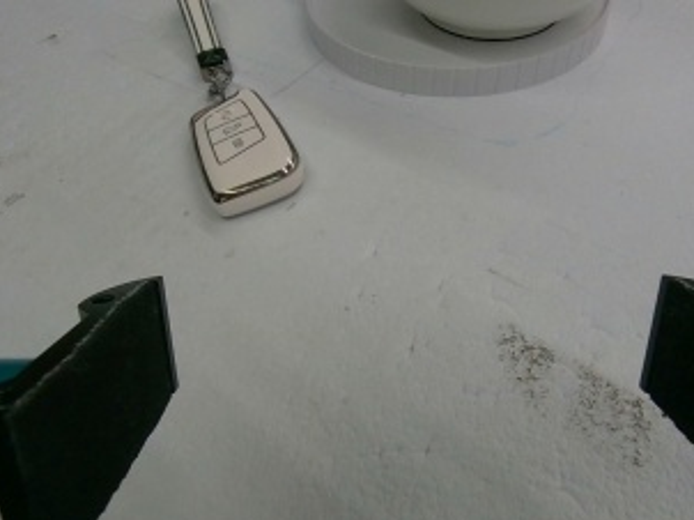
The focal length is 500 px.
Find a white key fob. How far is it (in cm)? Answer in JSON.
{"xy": [244, 146], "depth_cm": 20.6}
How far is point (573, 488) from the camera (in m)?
0.135
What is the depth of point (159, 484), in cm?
14.4
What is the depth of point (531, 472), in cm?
13.9
